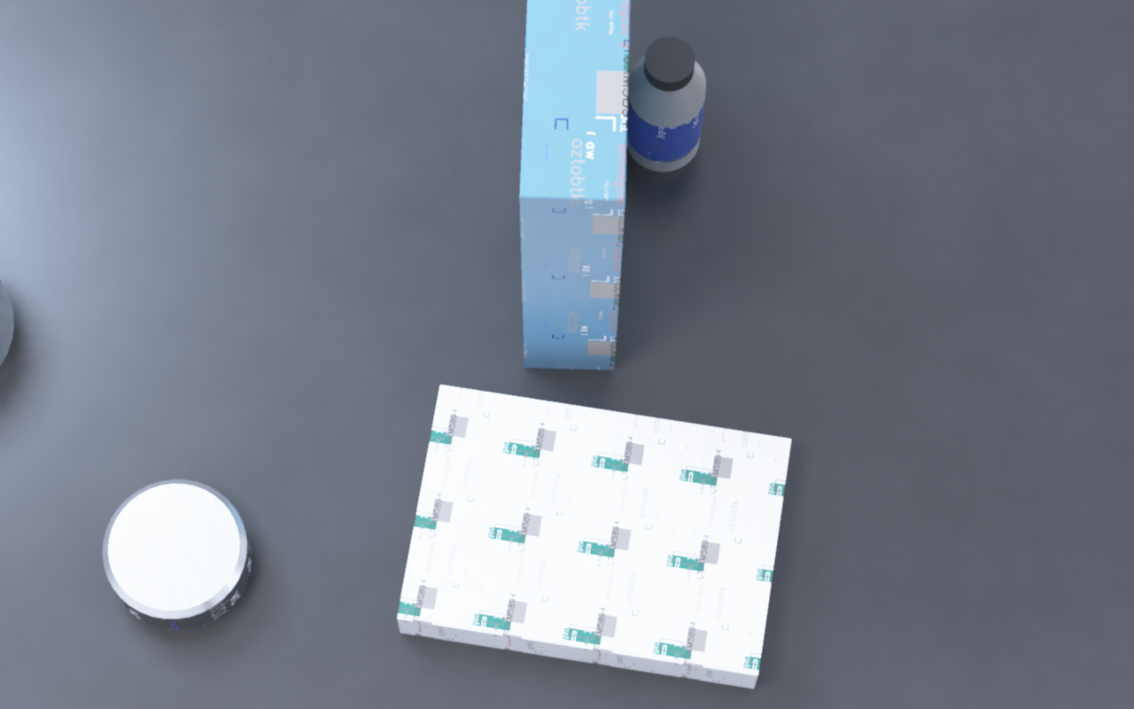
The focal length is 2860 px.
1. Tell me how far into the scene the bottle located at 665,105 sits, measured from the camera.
About 1.71 metres
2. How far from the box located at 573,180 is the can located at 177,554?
About 0.36 metres
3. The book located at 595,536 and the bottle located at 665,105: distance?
About 0.26 metres
